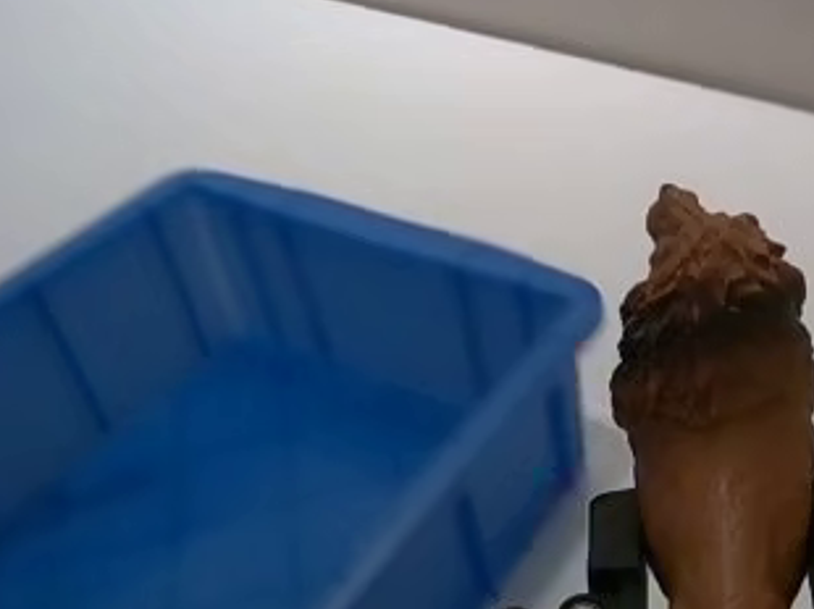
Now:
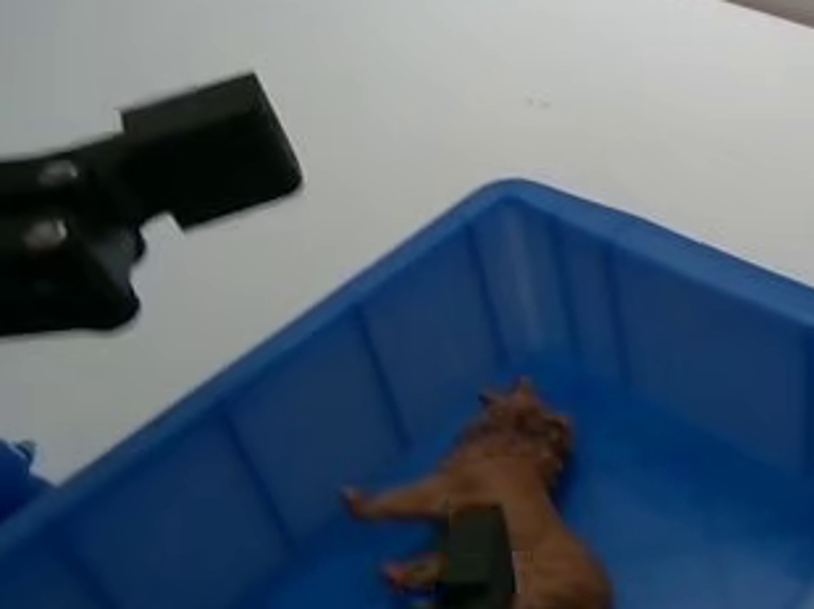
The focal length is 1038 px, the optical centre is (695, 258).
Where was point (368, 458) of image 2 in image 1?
[63, 439]
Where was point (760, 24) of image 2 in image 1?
[460, 40]
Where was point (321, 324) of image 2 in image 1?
out of view
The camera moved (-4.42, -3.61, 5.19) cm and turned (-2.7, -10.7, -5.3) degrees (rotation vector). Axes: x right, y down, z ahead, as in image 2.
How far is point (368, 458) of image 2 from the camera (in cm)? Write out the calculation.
Match in image 1: (63, 439)
Lens distortion: small
Corrected for the turn = (63, 439) rotated by (2.7, 10.7, 5.3) degrees = (296, 330)
Disparity in y = 330 - 458 = -128 px
Pixels from centre = 330 - 258 = 72 px
Depth = (focal length * move down - pixels from centre * move ahead) / disparity = (1038 * (-3.61) - 72 * 5.19) / (-128) = (-3747.18 - 373.68) / (-128) = -4120.86 / (-128) = 32.2 cm
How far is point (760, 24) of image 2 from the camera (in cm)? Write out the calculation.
Match in image 1: (460, 40)
Lens distortion: small
Corrected for the turn = (460, 40) rotated by (2.7, 10.7, 5.3) degrees = (679, -18)
Disparity in x = 679 - 760 = -81 px
Pixels from centre = 679 - 695 = -16 px
Depth = (focal length * move right - pixels from centre * move ahead) / disparity = (1038 * (-4.42) - (-16) * 5.19) / (-81) = (-4587.96 - (-83.04)) / (-81) = -4504.92 / (-81) = 55.6 cm
